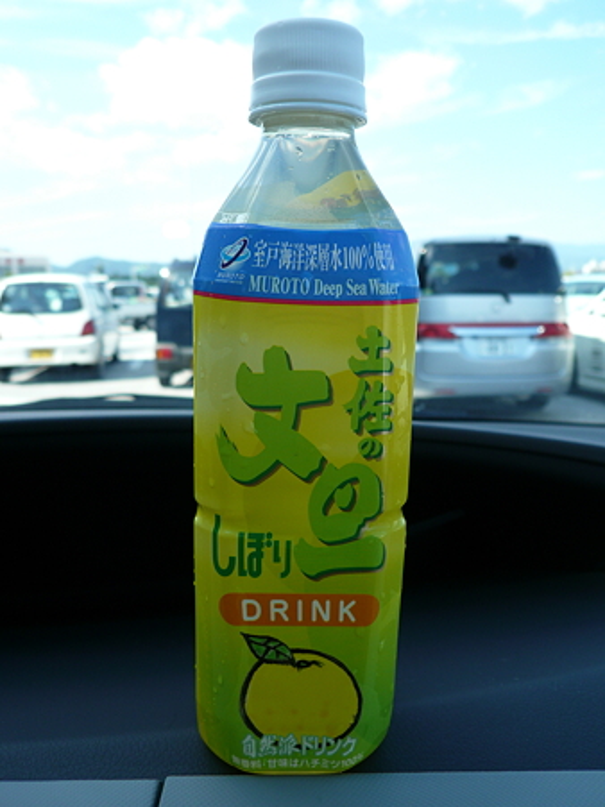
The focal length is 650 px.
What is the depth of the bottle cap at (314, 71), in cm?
17.8
